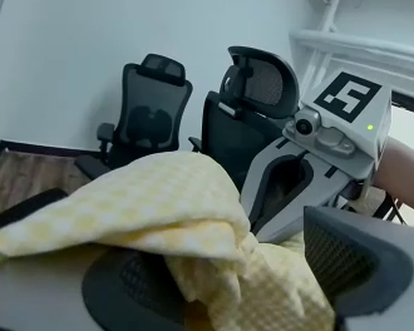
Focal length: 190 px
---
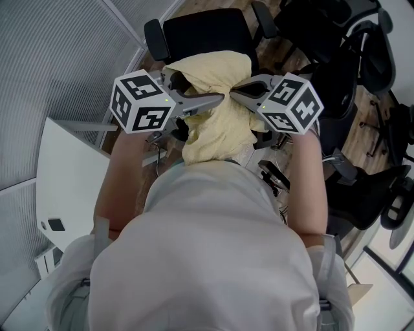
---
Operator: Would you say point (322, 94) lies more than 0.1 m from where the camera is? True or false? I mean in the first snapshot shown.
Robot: true
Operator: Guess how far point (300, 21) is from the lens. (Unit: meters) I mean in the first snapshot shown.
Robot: 1.90
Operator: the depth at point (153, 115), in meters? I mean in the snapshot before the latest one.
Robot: 1.34
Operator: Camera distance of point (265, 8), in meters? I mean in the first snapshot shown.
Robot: 1.60
